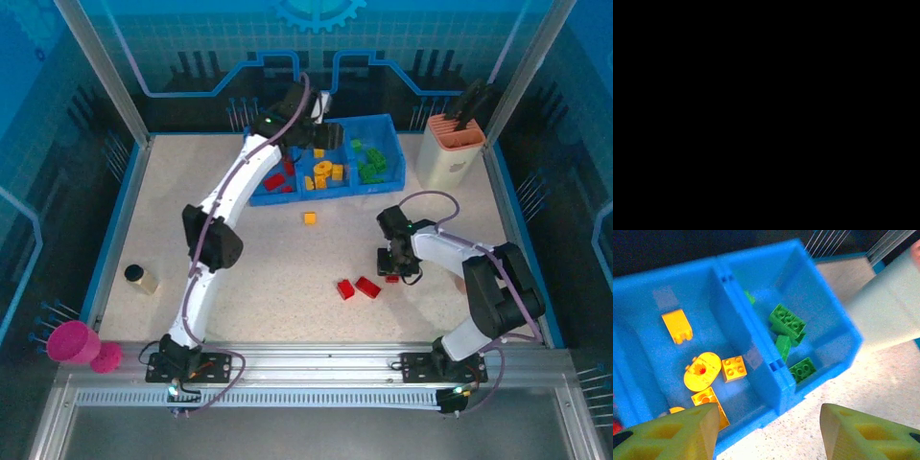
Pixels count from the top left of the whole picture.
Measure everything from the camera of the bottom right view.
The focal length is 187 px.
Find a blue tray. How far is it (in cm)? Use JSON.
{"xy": [814, 287], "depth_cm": 32.1}
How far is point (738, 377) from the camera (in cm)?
29.1
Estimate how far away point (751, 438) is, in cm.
30.2
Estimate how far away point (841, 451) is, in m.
0.068
